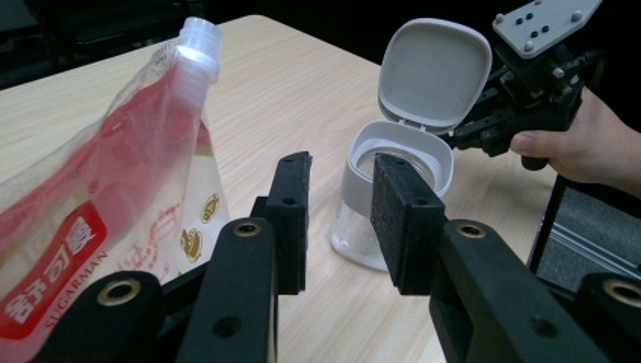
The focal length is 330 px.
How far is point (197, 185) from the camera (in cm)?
15.7
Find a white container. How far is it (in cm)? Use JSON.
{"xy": [437, 59], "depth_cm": 25.3}
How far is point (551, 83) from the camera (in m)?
0.241
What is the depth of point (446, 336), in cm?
7.0
